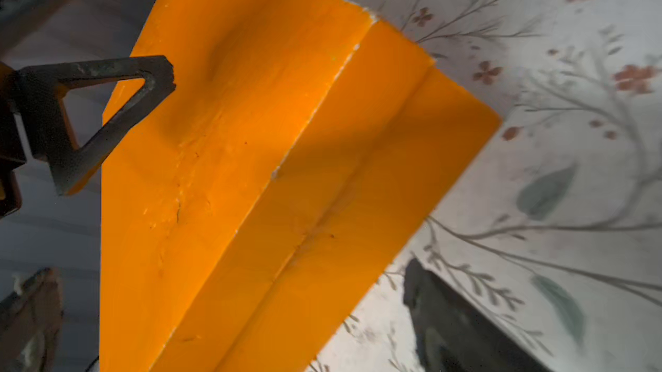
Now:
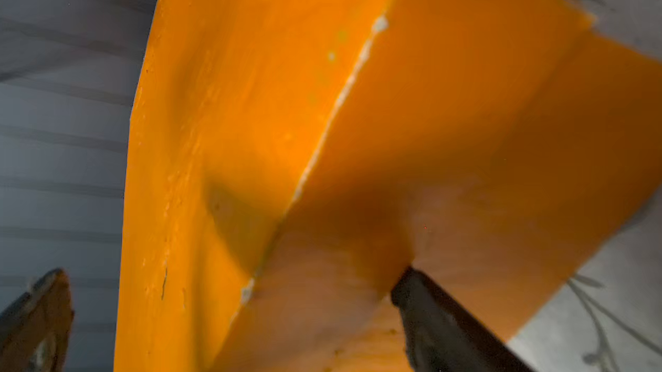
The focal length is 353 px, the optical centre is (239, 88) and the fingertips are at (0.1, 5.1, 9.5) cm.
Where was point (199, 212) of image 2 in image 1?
[220, 157]
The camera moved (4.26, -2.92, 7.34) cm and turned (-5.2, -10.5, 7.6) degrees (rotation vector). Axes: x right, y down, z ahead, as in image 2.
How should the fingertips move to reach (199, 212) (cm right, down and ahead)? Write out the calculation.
Match in image 1: (220, 157)
Lens distortion: small
Corrected for the turn = (220, 157) rotated by (5.2, 10.5, -7.6) degrees = (292, 122)
Shift in x = 292 - 199 = 93 px
Pixels from centre = 292 - 239 = 53 px
Depth = (focal length · move right - pixels from centre · move ahead) / shift = (353 · 4.26 - 53 · 7.34) / 93 = (1503.78 - 389.02) / 93 = 1114.76 / 93 = 12.0 cm
Right of the camera ≈ -1.3 cm
Down from the camera ≈ 3.9 cm
From the fingertips = (right, down, depth) - fingertips = (-1.3, 3.9, 12.0) - (0.1, 5.1, 9.5) = (-1.4, -1.2, 2.5) cm
Would the fingertips close on that exact spot? no
